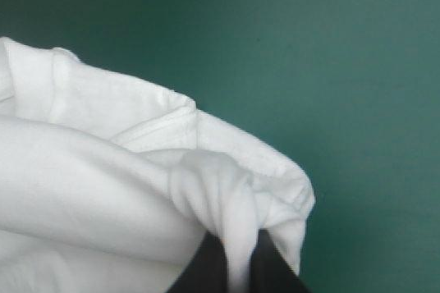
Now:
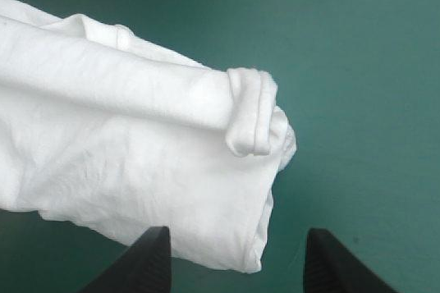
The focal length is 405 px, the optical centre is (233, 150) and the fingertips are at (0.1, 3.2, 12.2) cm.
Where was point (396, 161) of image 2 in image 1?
out of view
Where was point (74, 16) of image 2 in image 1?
[0, 40]
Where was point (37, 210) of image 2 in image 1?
out of view
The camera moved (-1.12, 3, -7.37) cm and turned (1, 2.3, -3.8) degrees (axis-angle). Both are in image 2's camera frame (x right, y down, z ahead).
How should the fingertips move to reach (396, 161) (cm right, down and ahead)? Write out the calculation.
Match in image 1: out of view, so can't triangulate
Depth ≈ 25.7 cm
Right of the camera = (x − centre x) × depth / focal length = (396 − 233) × 25.7 / 405 = 10.3 cm
Down from the camera = (y − centre y) × depth / focal length = (161 − 150) × 25.7 / 405 = 0.7 cm
From the fingertips = (right, down, depth) − fingertips = (10.3, 0.7, 25.7) − (0.1, 3.2, 12.2) = (10.2, -2.5, 13.5) cm
Would closing now pinch that exact spot? no
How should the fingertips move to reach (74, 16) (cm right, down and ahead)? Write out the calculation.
Match in image 1: (0, 40)
Lens distortion: small
With the camera's turn undone = (0, 40) rotated by (-1, -2.3, 3.8) degrees = (-13, 29)
Disparity in x = -13 − 74 = -87 px
Pixels from centre = -13 − 233 = -246 px
Depth = (focal length × move right − pixels from centre × move ahead) / disparity = (405 × (-1.12) − (-246) × (-7.37)) / (-87) = (-453.6 − 1813.02) / (-87) = -2266.62 / (-87) = 26.1 cm
Right of the camera = (x − centre x) × depth / focal length = (74 − 233) × 26.1 / 405 = -10.2 cm
Down from the camera = (y − centre y) × depth / focal length = (16 − 150) × 26.1 / 405 = -8.6 cm
From the fingertips = (right, down, depth) − fingertips = (-10.2, -8.6, 26.1) − (0.1, 3.2, 12.2) = (-10.3, -11.8, 13.9) cm
Would closing now pinch that exact spot? no
